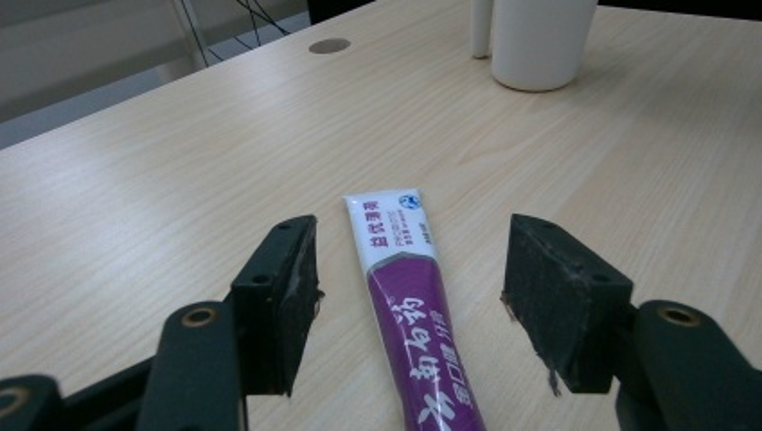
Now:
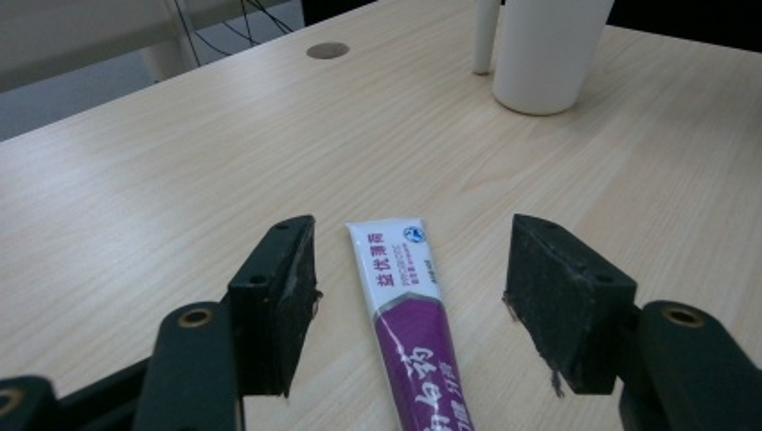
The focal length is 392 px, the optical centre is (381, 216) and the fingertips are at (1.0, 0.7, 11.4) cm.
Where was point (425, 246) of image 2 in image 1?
[420, 212]
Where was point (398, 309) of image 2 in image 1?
[391, 268]
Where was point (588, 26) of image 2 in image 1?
[579, 8]
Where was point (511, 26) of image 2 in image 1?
[506, 12]
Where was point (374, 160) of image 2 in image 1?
[373, 140]
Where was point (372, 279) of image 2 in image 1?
[366, 241]
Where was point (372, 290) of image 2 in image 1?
[366, 250]
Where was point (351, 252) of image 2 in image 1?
[348, 222]
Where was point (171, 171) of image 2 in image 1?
[175, 160]
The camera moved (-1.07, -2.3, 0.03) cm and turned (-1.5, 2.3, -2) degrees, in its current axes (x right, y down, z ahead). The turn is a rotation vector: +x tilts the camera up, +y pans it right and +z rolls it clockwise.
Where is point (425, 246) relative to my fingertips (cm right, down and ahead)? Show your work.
Same point in image 1: (420, 212)
Lens distortion: small
Without the rotation = (420, 212) rotated by (1.5, -2.3, 2) degrees = (404, 203)
Shift in y = 203 - 246 = -43 px
Pixels from centre = 203 - 216 = -13 px
Depth = (focal length × move down - pixels from centre × move ahead) / shift = (392 × (-2.3) - (-13) × 0.03) / (-43) = (-901.6 - (-0.39)) / (-43) = -901.21 / (-43) = 21.0 cm
Right of the camera = (x - centre x) × depth / focal length = (425 - 381) × 21.0 / 392 = 2.4 cm
Down from the camera = (y - centre y) × depth / focal length = (246 - 216) × 21.0 / 392 = 1.6 cm
Offset = (right, down, depth) - fingertips = (2.4, 1.6, 21.0) - (1.0, 0.7, 11.4) = (1.4, 0.9, 9.6) cm
Is that point where the fingertips would close? no
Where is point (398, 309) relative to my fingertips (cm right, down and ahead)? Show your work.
Same point in image 1: (391, 268)
Lens distortion: small
Without the rotation = (391, 268) rotated by (1.5, -2.3, 2) degrees = (374, 258)
Shift in y = 258 - 309 = -51 px
Pixels from centre = 258 - 216 = 42 px
Depth = (focal length × move down - pixels from centre × move ahead) / shift = (392 × (-2.3) - 42 × 0.03) / (-51) = (-901.6 - 1.26) / (-51) = -902.86 / (-51) = 17.7 cm
Right of the camera = (x - centre x) × depth / focal length = (398 - 381) × 17.7 / 392 = 0.8 cm
Down from the camera = (y - centre y) × depth / focal length = (309 - 216) × 17.7 / 392 = 4.2 cm
Offset = (right, down, depth) - fingertips = (0.8, 4.2, 17.7) - (1.0, 0.7, 11.4) = (-0.2, 3.5, 6.3) cm
Is that point where the fingertips would close? no
